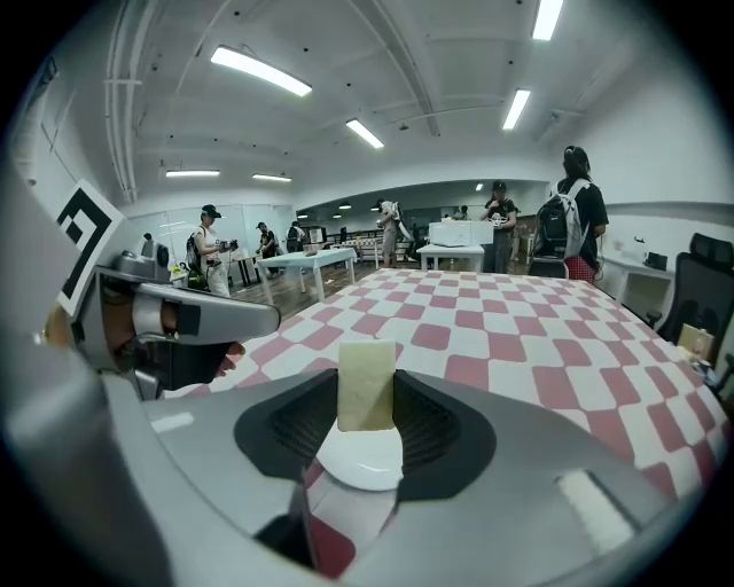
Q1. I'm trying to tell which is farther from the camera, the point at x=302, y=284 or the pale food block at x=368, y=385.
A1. the point at x=302, y=284

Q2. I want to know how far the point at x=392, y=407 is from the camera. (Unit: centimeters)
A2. 10.1 centimeters

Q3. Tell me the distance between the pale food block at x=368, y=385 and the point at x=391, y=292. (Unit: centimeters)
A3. 48.0 centimeters

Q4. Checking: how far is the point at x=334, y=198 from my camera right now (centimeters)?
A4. 509.2 centimeters

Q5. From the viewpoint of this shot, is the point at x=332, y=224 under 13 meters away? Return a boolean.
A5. true

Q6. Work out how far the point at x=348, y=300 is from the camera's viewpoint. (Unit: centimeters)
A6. 54.2 centimeters

